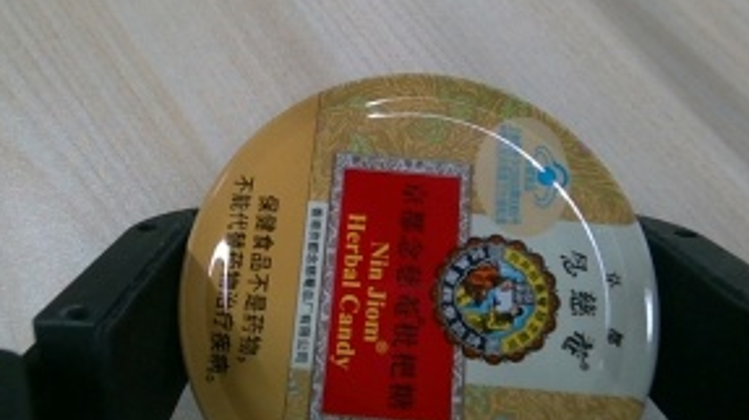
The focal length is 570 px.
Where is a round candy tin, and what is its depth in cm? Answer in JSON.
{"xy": [421, 301], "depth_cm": 7.0}
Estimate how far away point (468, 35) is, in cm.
12.0
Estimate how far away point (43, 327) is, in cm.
6.1
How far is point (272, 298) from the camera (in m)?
0.07
